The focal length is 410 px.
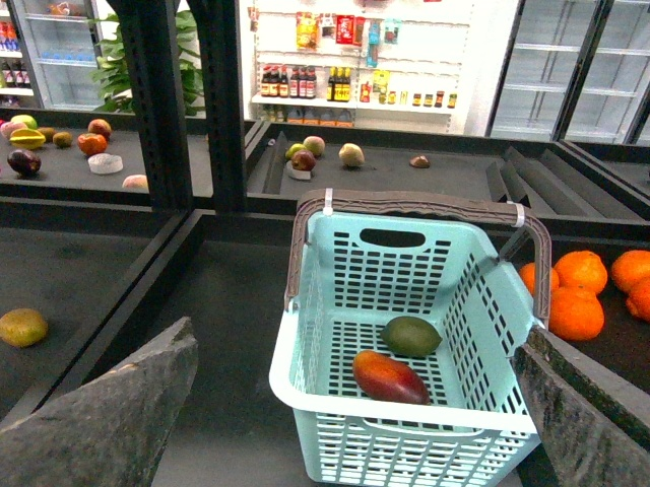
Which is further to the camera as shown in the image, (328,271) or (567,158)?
(567,158)

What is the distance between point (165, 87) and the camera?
82.9 cm

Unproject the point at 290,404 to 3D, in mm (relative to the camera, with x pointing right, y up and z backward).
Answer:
(-28, -131, -341)

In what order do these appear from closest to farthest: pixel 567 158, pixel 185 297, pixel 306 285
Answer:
pixel 306 285 → pixel 185 297 → pixel 567 158

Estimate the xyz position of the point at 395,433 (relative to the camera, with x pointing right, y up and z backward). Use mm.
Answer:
(66, -171, -373)

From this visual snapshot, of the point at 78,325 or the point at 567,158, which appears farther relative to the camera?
the point at 567,158

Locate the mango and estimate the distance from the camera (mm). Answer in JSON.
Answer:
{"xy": [391, 376], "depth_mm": 525}

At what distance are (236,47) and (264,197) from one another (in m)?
0.347

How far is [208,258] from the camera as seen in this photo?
89.5 cm

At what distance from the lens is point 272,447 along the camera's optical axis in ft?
1.675

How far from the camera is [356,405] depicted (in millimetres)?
348

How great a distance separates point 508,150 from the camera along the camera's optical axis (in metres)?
1.641

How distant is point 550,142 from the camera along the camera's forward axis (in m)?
1.650

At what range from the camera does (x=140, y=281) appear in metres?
0.699

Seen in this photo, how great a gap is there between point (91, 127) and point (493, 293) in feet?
5.051

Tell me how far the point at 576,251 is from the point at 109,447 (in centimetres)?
103.6

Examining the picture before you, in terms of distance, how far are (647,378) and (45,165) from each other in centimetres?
164.1

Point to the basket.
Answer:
[396,411]

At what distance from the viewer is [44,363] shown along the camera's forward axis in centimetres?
61.0
